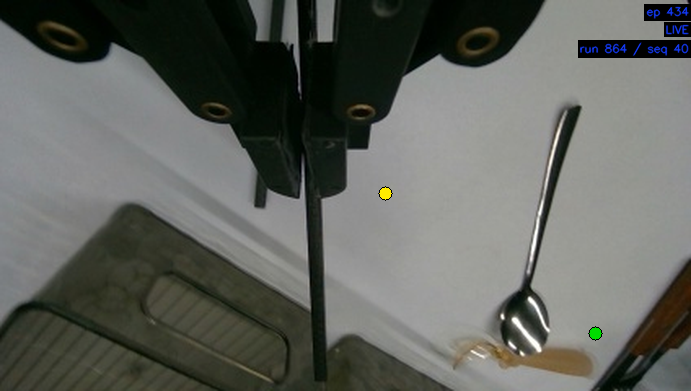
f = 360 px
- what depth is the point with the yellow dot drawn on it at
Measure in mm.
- ~204 millimeters.
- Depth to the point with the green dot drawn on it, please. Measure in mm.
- ~288 millimeters.
